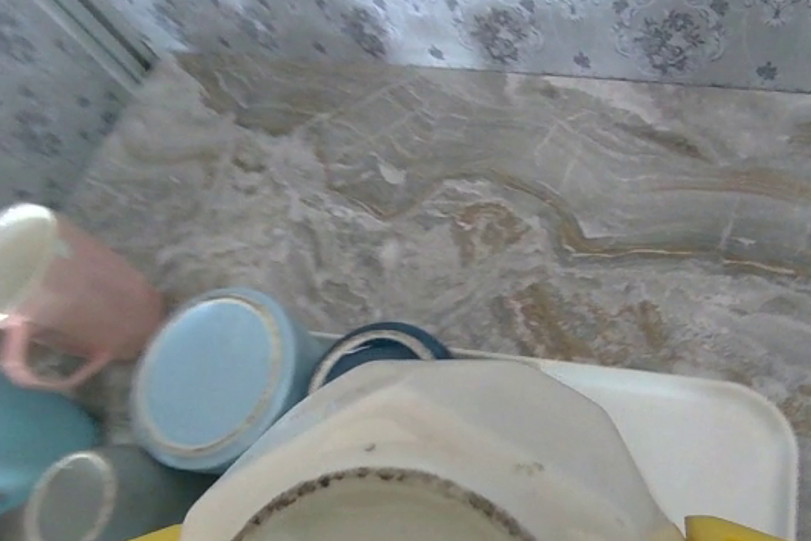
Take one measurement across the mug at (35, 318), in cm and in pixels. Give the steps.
Actual size ~ 9.6 cm
Opposite edges: (0, 361), (99, 243)
Size in pixels = sqrt((99 - 0)**2 + (361 - 243)**2) = 154 px
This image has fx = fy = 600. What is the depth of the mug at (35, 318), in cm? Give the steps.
Distance from the camera = focal length * actual size / size in pixels = 600 * 9.6 / 154 = 37.4 cm
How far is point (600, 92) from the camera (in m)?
0.413
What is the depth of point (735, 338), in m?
0.320
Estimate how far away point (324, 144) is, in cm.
48.4
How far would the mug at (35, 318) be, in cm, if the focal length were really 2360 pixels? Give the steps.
Distance from the camera = focal length * actual size / size in pixels = 2360 * 9.6 / 154 = 147.1 cm
